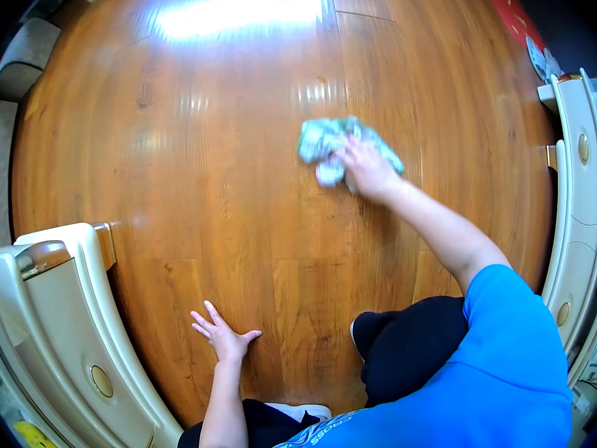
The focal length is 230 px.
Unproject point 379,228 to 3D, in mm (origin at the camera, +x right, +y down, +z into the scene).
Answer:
(171, 8, 468)

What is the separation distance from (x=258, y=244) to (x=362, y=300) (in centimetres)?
26.9

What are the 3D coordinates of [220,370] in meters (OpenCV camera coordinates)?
(-0.154, 0.284, 0.364)

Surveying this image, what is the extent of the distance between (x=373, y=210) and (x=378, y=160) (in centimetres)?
11.1

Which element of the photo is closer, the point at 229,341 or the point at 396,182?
the point at 396,182

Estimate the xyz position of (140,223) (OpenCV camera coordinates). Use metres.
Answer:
(-0.366, -0.004, 0.442)

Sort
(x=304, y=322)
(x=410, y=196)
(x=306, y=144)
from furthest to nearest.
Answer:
(x=304, y=322), (x=306, y=144), (x=410, y=196)

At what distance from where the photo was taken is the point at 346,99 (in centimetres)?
42.6

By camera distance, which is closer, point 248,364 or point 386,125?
point 386,125

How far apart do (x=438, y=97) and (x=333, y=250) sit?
467 mm

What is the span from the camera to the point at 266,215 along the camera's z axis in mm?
452

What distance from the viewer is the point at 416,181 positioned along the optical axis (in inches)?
18.10

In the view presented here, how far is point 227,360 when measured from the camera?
1.258 feet

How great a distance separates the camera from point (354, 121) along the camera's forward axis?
1.362 ft

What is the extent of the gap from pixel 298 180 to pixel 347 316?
32.4cm

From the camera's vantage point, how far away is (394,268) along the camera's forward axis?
48.7 cm

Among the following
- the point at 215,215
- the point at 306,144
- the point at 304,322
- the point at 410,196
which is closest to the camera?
the point at 410,196

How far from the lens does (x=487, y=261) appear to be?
22.1 cm

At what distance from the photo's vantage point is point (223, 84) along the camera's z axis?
411mm

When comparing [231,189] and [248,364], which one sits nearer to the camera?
[231,189]

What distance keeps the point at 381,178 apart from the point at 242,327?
438mm

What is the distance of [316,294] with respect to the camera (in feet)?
1.587

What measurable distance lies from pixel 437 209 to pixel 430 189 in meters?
0.188
